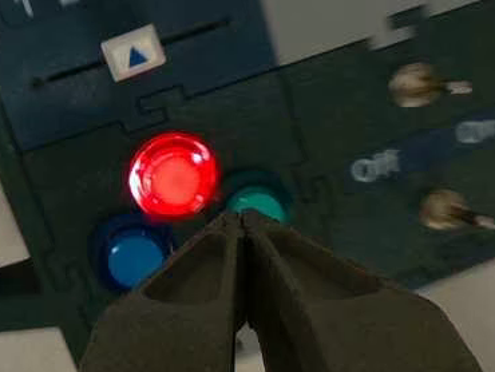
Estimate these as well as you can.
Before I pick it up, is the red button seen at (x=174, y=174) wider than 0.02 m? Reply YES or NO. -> YES
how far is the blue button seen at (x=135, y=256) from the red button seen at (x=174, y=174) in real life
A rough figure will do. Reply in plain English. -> The real-world distance between the red button seen at (x=174, y=174) and the blue button seen at (x=135, y=256) is approximately 0.03 m.
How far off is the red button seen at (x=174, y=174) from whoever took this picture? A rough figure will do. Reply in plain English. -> Relative to the camera, the red button seen at (x=174, y=174) sits at a depth of 0.21 m.
